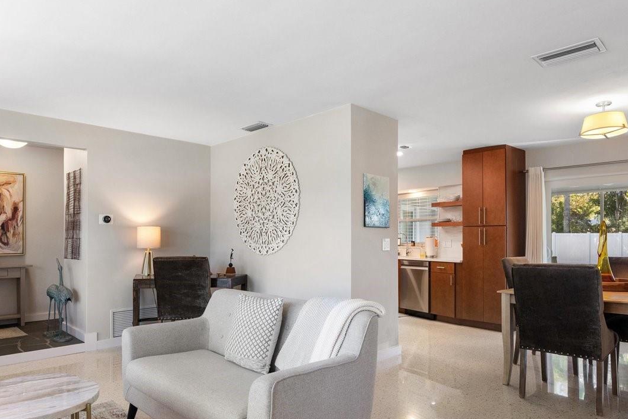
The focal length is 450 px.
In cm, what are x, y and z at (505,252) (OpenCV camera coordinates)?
(242, 55, 573)

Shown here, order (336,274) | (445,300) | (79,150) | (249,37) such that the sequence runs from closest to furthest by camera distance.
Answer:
(249,37) < (336,274) < (79,150) < (445,300)

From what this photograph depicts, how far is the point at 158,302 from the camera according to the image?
4454 millimetres

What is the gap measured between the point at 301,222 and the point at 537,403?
2.50 m

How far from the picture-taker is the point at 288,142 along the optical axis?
470cm

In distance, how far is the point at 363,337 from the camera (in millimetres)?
2269

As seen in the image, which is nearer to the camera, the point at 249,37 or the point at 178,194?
the point at 249,37

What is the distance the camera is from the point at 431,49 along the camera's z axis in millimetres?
2859

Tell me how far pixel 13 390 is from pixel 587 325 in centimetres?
332

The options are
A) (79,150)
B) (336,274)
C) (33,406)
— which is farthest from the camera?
(79,150)

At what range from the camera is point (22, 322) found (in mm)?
5747

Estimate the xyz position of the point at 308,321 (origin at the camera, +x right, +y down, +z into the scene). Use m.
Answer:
(-0.03, 0.64, 2.60)

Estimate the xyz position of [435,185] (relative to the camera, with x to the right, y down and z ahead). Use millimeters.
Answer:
(1890, -373, 7088)

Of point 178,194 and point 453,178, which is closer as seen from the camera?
point 178,194

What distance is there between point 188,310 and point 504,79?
3502mm

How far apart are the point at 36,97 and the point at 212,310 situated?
246 cm

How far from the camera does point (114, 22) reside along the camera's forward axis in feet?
8.34

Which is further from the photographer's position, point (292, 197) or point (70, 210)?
point (70, 210)

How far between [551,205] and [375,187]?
3089mm

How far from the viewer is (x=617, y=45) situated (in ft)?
9.11

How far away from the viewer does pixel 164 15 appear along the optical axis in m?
2.47

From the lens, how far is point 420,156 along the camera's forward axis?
6.58m

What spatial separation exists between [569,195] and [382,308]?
459cm
